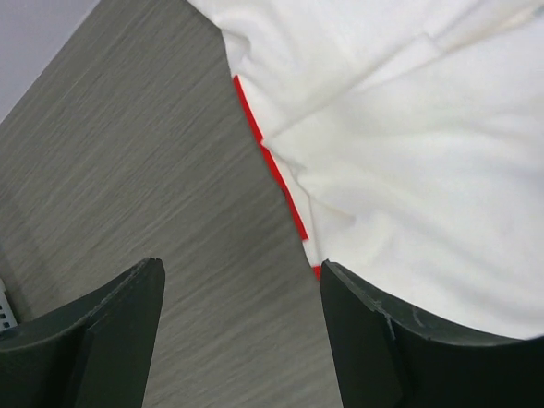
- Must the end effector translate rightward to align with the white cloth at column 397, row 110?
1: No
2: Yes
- 2
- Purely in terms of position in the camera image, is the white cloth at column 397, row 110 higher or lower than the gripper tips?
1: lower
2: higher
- 2
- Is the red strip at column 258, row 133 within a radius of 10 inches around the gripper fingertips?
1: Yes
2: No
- 1
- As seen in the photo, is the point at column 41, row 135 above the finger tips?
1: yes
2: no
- 1
